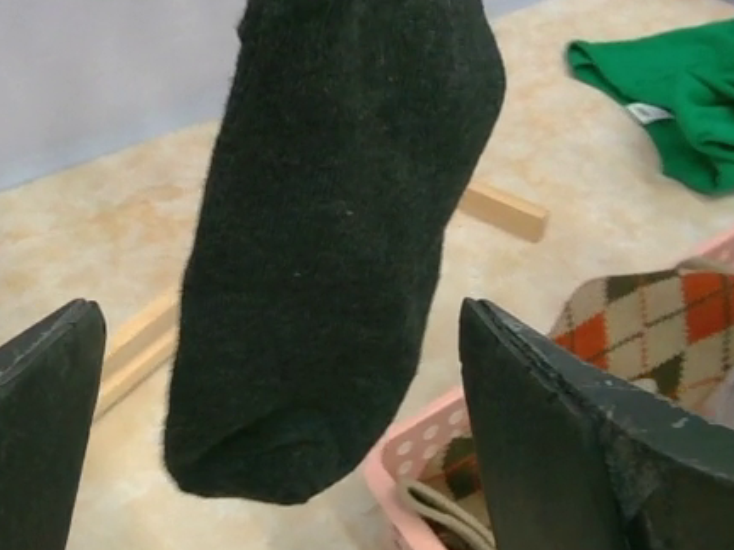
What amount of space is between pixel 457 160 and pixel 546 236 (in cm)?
39.8

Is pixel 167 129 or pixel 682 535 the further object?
pixel 167 129

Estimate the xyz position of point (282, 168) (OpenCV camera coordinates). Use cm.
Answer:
(-1.6, -2.0, 13.9)

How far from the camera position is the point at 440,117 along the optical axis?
155 millimetres

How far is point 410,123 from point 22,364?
8.7 cm

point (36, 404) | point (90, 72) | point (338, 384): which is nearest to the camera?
point (36, 404)

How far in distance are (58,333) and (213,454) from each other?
78 millimetres

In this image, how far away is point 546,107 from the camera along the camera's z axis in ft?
2.205

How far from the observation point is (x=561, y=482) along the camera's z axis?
0.100 metres

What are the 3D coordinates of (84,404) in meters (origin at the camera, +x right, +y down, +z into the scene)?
(-0.052, 0.024, 0.132)

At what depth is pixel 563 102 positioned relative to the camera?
678 mm

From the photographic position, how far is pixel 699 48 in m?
0.711

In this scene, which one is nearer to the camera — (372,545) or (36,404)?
(36,404)

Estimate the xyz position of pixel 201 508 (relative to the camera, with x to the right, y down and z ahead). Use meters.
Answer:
(-0.090, 0.125, 0.394)

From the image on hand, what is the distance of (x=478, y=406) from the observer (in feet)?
0.459

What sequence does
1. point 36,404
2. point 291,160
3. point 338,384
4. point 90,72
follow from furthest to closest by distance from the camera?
point 90,72
point 338,384
point 291,160
point 36,404

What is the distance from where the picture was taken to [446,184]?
169 mm

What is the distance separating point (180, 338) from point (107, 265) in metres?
0.389

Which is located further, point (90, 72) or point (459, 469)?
point (90, 72)

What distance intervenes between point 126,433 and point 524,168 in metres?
0.370

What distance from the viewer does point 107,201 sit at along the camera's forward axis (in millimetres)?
579

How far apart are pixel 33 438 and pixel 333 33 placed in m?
0.082

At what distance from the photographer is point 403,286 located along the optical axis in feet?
0.569
